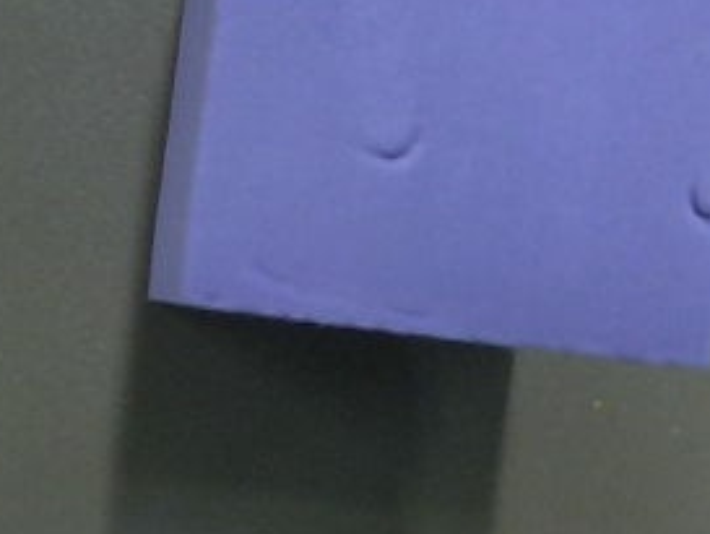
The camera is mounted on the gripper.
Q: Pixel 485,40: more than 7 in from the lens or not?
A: Nope.
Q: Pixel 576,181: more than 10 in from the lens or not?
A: Nope.
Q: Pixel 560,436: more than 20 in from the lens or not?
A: Nope.
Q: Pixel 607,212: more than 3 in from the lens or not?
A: Yep.
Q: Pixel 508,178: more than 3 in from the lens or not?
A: Yep.
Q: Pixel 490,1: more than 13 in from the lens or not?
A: Nope.
